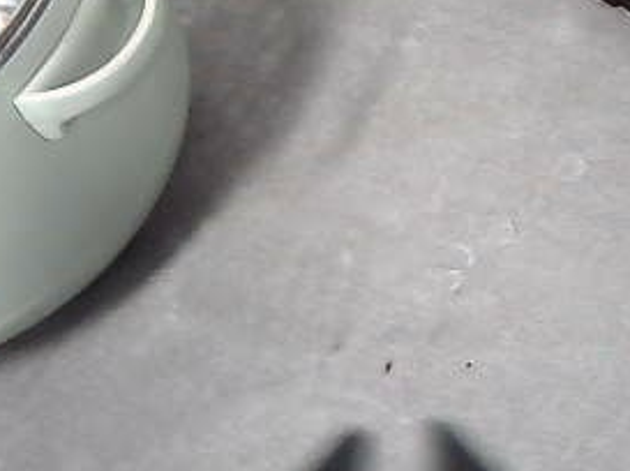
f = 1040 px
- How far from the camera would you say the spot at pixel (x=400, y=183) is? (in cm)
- 46.1 cm, roughly.
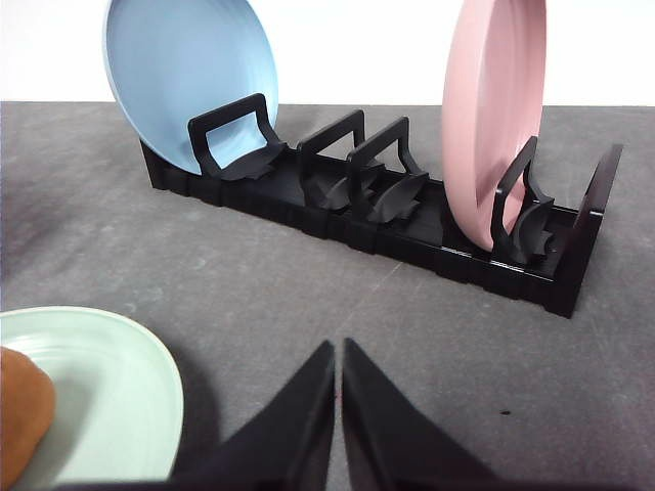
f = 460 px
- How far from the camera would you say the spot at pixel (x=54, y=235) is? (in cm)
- 40.4 cm, roughly.
